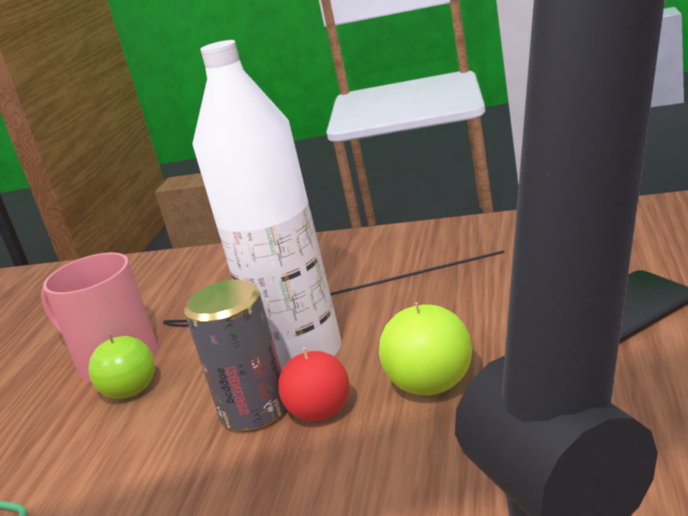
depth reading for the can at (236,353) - 69 cm
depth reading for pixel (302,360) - 71 cm
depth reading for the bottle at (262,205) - 73 cm
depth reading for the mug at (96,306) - 83 cm
